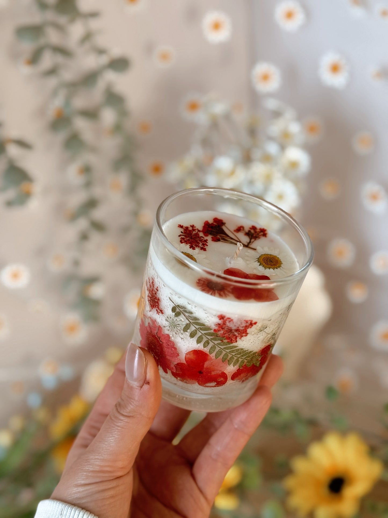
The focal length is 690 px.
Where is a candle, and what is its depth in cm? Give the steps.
Location: (214, 302)
Edge pixels: (203, 410), (226, 192)
Apparent span = sqrt((226 - 203)**2 + (410 - 192)**2) = 219 px
Physical span ~ 9.5 cm
Depth = focal length * physical span / apparent span = 690 * 9.5 / 219 = 29.9 cm
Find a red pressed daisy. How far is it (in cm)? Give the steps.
Location: (159, 345)
Edge pixels: (142, 319), (174, 369)
Apparent span = sqrt((174 - 142)**2 + (369 - 319)**2) = 59 px
Physical span ~ 2.7 cm
Depth = focal length * physical span / apparent span = 690 * 2.7 / 59 = 31.6 cm
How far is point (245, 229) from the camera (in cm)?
31.8
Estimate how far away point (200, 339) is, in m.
0.29
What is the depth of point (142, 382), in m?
0.30
